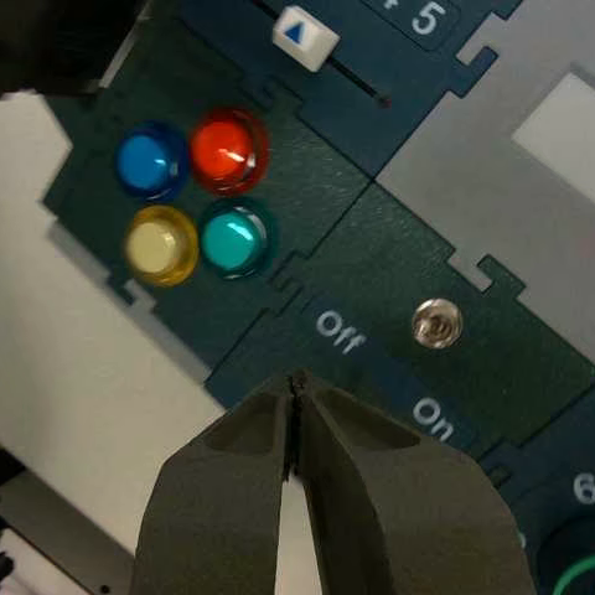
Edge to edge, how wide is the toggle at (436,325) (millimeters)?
roughly 17 millimeters
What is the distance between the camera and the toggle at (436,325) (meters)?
roughly 0.188 meters
